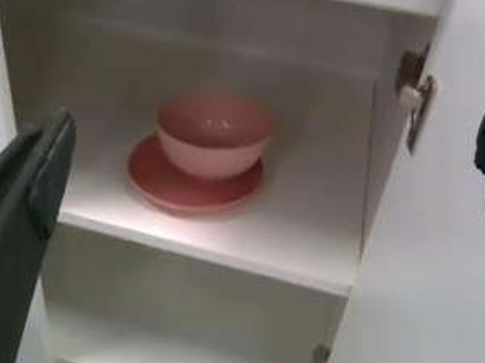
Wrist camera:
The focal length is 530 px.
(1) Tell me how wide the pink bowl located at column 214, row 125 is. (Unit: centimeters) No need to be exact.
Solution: 13
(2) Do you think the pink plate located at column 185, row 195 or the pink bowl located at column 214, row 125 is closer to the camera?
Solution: pink plate
